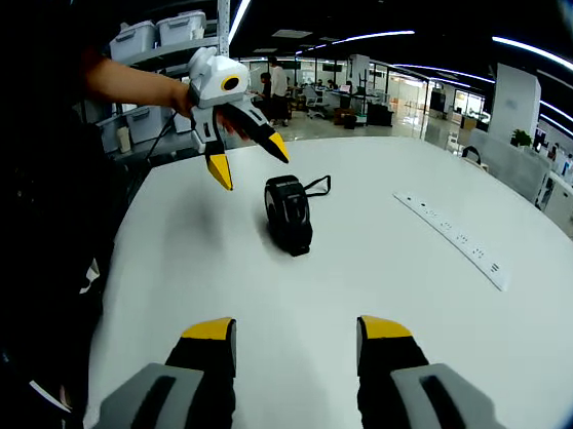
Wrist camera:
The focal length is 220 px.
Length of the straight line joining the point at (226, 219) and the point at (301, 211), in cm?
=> 15cm
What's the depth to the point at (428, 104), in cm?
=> 469cm
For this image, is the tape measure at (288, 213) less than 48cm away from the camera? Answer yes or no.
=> yes
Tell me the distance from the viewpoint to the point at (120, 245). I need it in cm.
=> 30cm
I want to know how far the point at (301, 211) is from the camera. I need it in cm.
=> 27cm
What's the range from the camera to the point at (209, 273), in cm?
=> 26cm
